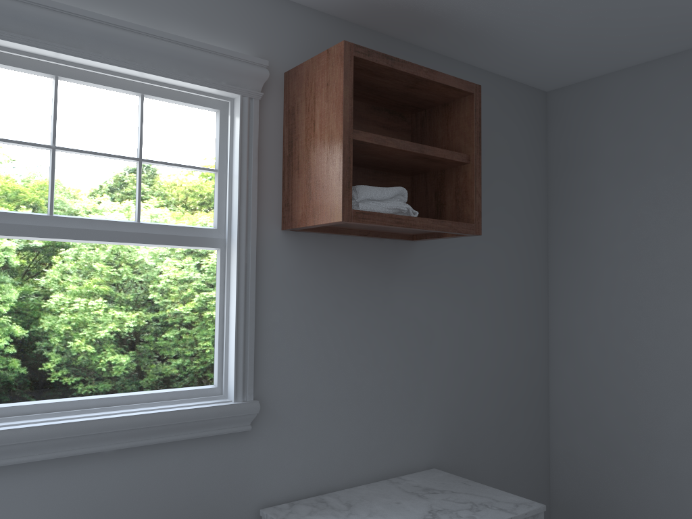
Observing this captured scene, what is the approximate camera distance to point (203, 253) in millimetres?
14199

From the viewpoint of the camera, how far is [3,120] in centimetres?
1315

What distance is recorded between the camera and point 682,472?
8.24ft

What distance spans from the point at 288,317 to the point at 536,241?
1.49 meters

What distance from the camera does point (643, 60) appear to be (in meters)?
2.69

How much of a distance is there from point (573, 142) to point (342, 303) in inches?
60.9

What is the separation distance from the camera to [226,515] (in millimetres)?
1945

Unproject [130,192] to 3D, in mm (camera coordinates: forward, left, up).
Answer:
(14005, 5046, 1571)

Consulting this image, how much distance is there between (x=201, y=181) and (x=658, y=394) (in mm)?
13243

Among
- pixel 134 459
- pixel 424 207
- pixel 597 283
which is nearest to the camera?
pixel 134 459

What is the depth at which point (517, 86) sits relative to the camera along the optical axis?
2.97 metres

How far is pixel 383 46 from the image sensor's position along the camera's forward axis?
2.44 m

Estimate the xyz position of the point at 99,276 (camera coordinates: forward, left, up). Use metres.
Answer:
(13.27, 5.47, -0.37)

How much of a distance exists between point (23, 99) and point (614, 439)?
47.1 feet

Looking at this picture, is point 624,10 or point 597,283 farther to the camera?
point 597,283

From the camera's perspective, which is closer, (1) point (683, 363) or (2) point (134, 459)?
(2) point (134, 459)

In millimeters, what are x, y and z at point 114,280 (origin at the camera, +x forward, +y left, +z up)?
(13366, 5162, -475)

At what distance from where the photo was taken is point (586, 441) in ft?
9.37

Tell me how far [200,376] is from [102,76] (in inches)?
488

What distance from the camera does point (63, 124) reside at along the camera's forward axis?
45.0ft

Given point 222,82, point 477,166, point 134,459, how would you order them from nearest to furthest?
point 134,459, point 222,82, point 477,166

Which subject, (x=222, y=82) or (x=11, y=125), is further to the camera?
(x=11, y=125)

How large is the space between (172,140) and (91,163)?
1961 millimetres
